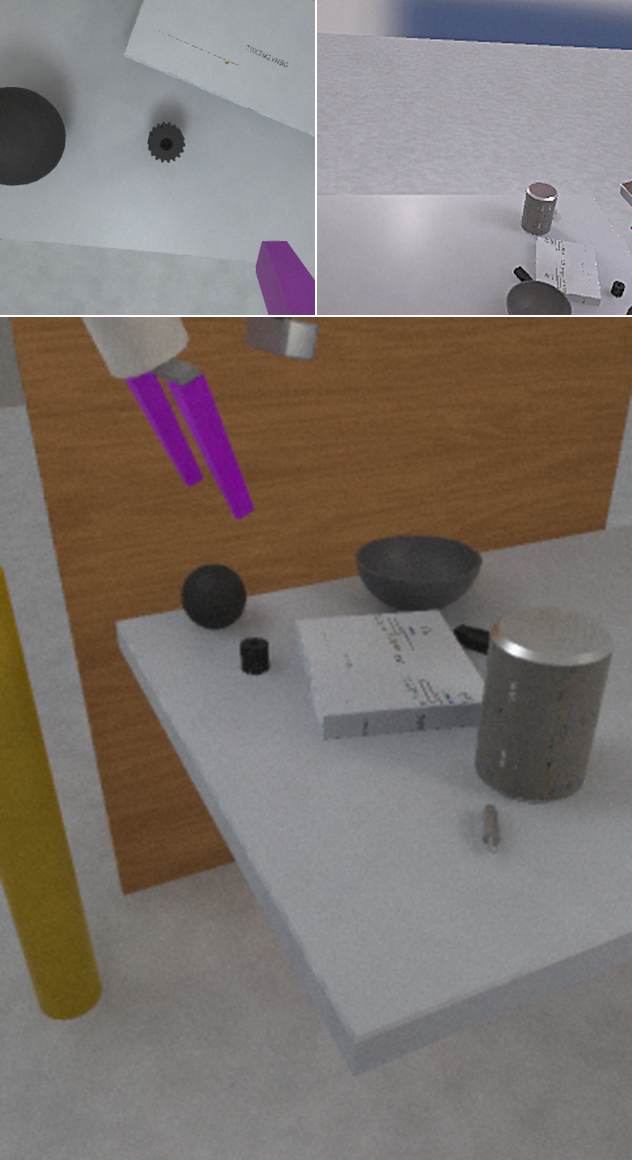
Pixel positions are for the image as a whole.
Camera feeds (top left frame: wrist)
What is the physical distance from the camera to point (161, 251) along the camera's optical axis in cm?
25.7

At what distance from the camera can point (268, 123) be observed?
0.24 metres

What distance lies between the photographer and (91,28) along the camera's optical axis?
22.6 centimetres

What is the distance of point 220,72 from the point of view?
0.691 ft

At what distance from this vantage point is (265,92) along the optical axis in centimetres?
21.3

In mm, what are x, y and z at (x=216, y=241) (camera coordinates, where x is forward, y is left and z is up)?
(255, -44, -62)

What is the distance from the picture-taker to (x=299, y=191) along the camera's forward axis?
248mm

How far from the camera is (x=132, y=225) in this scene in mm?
253

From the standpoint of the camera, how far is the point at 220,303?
966 millimetres
